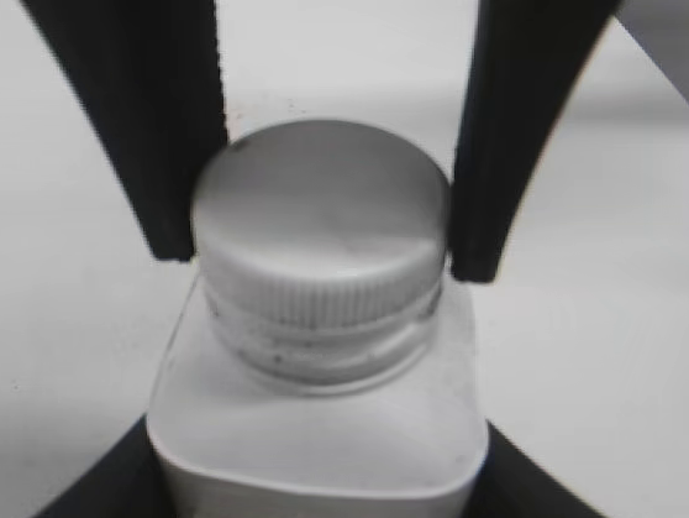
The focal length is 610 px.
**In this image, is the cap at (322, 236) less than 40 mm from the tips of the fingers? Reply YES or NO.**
NO

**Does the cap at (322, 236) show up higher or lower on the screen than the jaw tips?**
higher

